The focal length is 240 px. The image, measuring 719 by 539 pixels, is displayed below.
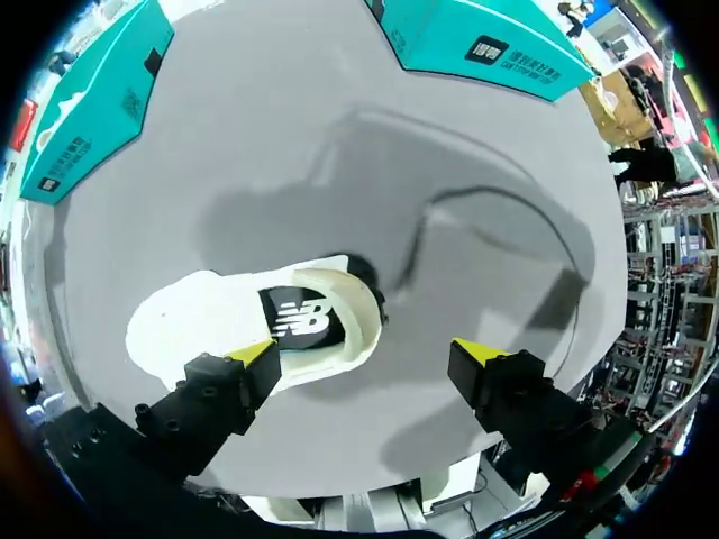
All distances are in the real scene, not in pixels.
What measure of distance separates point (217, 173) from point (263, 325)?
0.581ft

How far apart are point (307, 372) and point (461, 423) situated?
0.870 ft

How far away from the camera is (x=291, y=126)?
234 mm

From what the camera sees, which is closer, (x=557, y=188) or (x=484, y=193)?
(x=484, y=193)

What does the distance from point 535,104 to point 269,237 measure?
0.51 meters

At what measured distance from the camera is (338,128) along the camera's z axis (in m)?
0.24

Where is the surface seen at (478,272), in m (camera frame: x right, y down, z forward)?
(0.137, 0.017, 0.266)

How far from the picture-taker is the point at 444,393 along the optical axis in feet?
0.85

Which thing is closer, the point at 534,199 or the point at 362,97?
the point at 362,97

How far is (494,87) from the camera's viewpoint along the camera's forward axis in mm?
278

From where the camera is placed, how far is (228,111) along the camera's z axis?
0.22 metres

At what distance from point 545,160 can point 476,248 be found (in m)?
0.23

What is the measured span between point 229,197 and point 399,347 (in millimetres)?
251

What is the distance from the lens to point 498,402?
62 millimetres

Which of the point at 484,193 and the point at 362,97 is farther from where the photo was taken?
the point at 484,193

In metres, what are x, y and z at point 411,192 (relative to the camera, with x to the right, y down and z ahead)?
(0.052, -0.073, 0.254)

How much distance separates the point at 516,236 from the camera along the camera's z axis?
0.905ft

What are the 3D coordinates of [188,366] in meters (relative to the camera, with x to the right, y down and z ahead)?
(-0.067, 0.041, 0.065)

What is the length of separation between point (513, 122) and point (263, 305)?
1.400ft

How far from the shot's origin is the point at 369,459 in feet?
0.81

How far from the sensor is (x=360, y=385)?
246 mm
